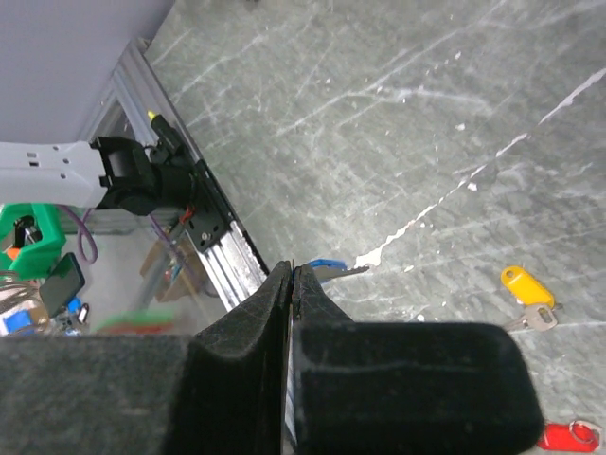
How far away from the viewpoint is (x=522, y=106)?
333 millimetres

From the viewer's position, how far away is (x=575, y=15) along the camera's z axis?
31.2cm

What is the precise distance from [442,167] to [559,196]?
0.104 m

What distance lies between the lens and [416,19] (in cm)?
38.3

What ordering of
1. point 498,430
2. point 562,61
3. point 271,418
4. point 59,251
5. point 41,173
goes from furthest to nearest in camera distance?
point 59,251 > point 41,173 > point 562,61 > point 271,418 > point 498,430

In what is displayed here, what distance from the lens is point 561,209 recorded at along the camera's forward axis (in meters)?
0.319

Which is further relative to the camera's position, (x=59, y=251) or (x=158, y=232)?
(x=59, y=251)

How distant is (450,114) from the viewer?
1.204 ft

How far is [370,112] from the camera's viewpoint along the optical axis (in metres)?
0.411

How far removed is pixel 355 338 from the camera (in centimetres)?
3.3

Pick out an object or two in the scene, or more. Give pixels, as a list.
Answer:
- blue key (327, 269)

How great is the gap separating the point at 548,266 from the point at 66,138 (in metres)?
0.846

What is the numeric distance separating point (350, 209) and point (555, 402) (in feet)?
0.862

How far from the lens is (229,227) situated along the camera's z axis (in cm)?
52.6

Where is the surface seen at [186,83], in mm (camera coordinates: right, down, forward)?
(-192, -218, 573)

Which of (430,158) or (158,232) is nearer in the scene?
(430,158)

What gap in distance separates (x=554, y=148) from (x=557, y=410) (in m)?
0.229

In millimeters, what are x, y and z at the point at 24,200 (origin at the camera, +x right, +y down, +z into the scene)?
(-293, -25, 378)
